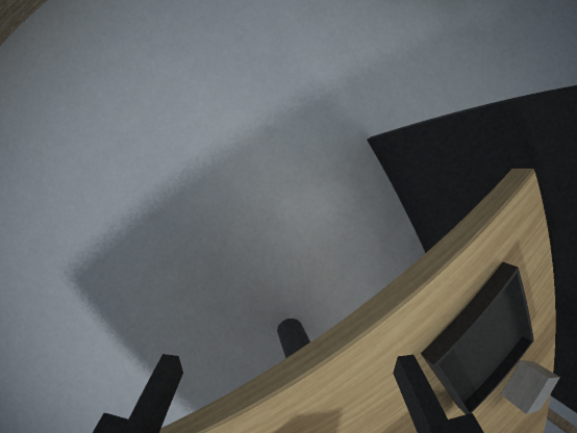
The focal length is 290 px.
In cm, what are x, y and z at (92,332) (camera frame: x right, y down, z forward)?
(-70.9, 41.0, 79.9)

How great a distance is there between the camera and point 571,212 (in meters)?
0.326

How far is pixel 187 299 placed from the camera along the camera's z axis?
85.6 centimetres

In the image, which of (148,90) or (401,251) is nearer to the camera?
(148,90)

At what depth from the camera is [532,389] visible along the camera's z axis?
181 mm

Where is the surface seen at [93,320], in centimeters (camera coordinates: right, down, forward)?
(-69.0, 35.8, 79.7)

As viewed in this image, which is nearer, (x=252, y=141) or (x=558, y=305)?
(x=558, y=305)

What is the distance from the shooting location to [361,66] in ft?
2.878

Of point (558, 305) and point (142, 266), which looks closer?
point (558, 305)

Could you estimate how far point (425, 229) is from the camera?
2.961 ft

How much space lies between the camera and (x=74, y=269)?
30.28 inches

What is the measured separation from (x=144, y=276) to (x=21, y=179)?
59.8cm

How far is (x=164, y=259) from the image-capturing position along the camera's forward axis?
829 millimetres

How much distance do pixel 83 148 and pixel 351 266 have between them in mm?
980

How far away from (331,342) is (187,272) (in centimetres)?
76.0

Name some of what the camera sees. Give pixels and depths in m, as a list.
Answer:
- tray [484,341]: 0.189 m

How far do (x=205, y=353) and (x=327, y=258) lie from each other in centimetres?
53.8

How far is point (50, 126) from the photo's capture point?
27.55 inches
